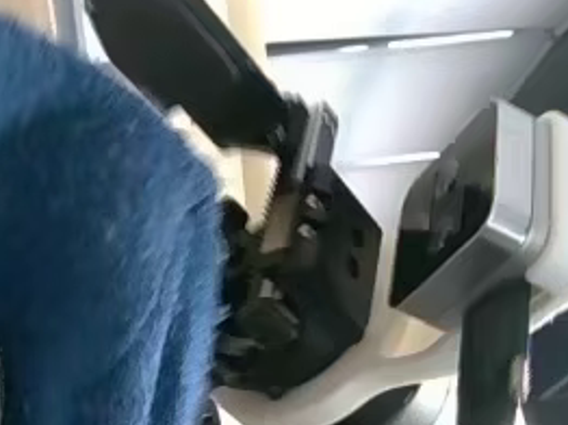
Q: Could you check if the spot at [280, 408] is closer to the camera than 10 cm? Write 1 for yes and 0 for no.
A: 0
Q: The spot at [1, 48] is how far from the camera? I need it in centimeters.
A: I'd say 9.2 cm.
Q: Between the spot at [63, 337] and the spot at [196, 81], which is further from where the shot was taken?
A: The spot at [196, 81] lies farther out.
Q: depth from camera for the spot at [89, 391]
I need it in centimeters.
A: That's 10.1 cm.
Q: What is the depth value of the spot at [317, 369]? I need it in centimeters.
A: Approximately 22.5 cm.
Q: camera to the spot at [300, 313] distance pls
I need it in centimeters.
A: I'd estimate 21.8 cm.
